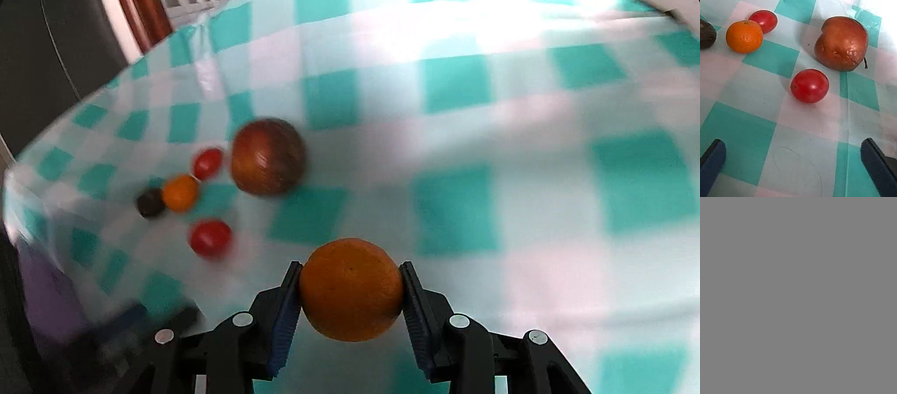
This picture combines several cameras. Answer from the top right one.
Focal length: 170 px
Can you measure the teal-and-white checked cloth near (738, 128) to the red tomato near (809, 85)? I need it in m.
Around 0.068m

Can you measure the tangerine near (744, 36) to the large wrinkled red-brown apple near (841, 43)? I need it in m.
Around 0.104m

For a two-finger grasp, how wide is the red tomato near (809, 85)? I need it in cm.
Around 3.2cm

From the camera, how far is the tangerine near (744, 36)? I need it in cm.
Around 16.8cm

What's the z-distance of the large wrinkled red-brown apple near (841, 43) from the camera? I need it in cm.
Around 18.1cm

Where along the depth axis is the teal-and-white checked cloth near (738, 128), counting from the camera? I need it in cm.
Around 13.0cm

